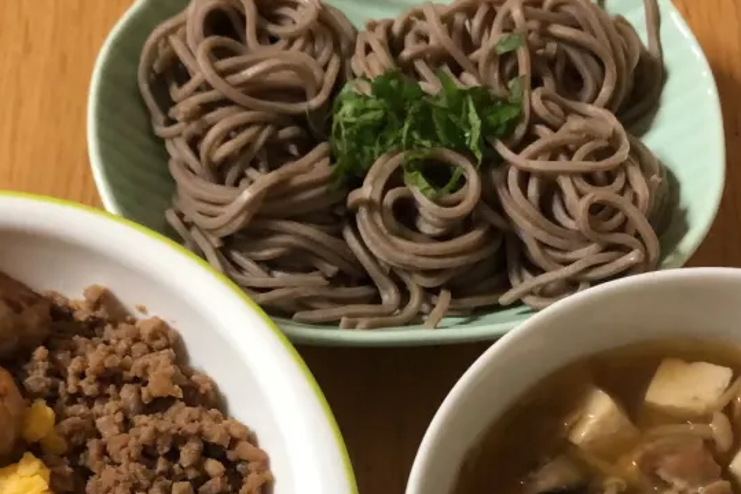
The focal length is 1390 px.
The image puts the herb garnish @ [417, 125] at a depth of 45 cm.
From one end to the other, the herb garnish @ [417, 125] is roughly 6 cm.
